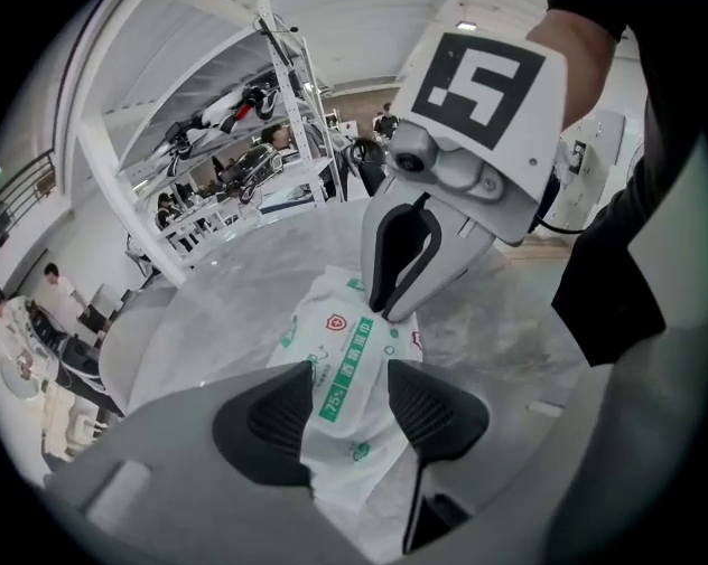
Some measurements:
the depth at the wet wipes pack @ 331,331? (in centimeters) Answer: Roughly 14 centimeters.
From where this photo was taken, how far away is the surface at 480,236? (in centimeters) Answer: Roughly 10 centimeters.
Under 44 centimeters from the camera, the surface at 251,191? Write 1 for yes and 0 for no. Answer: 0
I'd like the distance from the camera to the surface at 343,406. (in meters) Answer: Roughly 0.10 meters.
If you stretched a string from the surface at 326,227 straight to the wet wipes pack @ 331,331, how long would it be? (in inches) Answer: Roughly 10 inches.
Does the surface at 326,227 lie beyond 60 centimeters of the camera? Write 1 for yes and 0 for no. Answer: 0
